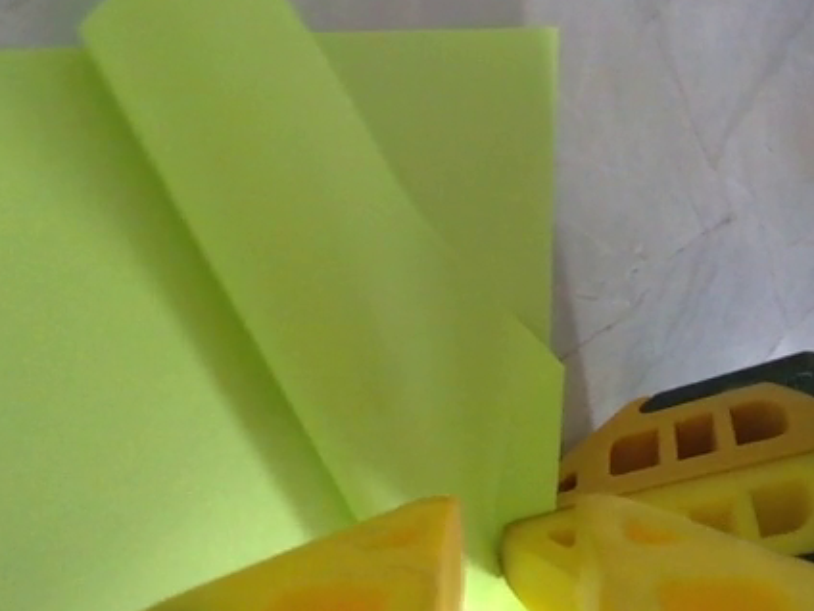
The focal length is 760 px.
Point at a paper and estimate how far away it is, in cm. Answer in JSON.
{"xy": [404, 371], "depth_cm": 11.7}
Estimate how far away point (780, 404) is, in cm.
13.8
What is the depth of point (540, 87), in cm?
12.7
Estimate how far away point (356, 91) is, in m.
0.102
